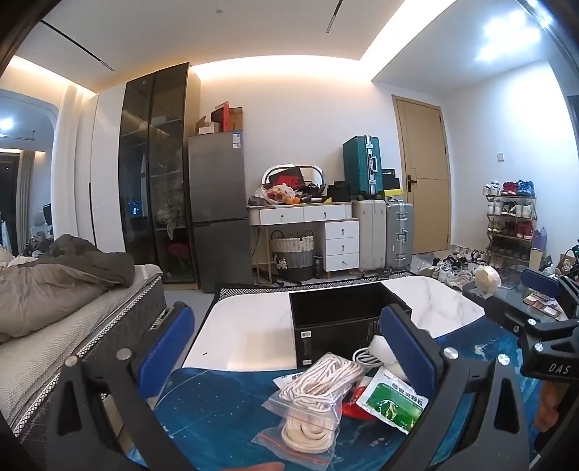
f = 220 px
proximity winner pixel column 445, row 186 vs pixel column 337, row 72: pixel column 337, row 72
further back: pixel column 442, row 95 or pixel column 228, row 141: pixel column 442, row 95
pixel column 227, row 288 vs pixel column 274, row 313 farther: pixel column 227, row 288
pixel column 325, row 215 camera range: 1.9 m
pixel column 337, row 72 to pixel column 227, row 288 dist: 2.6 m
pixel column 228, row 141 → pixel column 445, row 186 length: 2.8 m
